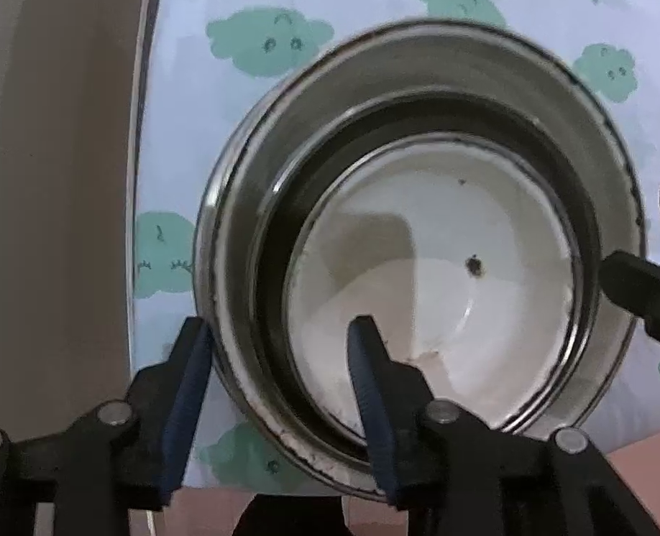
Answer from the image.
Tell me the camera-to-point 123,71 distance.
74.5 centimeters.
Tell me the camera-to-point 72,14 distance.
49.5 centimeters.
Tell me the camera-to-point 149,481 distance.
6.6 centimeters.
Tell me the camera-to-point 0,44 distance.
33.7 centimeters.
